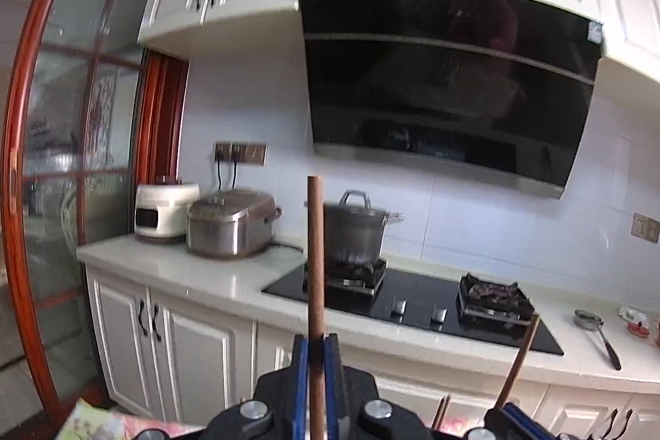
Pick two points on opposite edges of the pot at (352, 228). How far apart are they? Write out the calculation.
True size ~ 22.1 cm
Edge pixels: (363, 191), (363, 264)
Size in pixels = 264 - 191 = 73 px
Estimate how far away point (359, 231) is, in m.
0.907
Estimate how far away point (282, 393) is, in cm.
8.7
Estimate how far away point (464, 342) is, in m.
0.689
